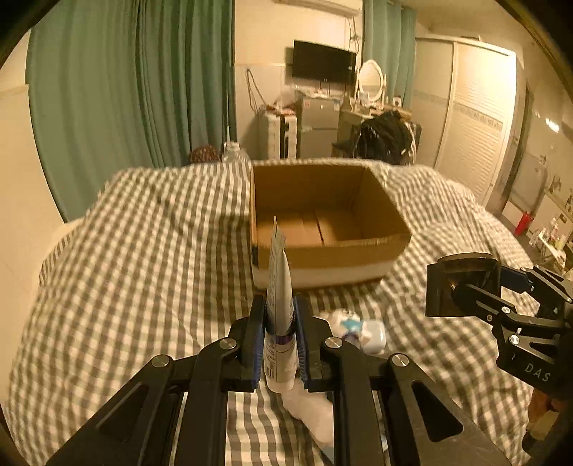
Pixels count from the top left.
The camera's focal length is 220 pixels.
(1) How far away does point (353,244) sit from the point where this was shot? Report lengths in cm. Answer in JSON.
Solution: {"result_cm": 25.4}
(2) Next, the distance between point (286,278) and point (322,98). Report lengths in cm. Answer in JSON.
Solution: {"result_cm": 215.0}
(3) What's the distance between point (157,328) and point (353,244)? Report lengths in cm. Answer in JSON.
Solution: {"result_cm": 25.7}
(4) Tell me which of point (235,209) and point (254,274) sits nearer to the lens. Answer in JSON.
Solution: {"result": "point (254,274)"}
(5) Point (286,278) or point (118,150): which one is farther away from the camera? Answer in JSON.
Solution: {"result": "point (118,150)"}
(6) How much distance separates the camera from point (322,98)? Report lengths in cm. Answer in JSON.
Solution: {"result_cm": 169.3}
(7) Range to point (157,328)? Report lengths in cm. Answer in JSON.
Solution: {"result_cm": 22.2}
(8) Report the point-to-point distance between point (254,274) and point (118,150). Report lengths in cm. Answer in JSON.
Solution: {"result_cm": 144.3}
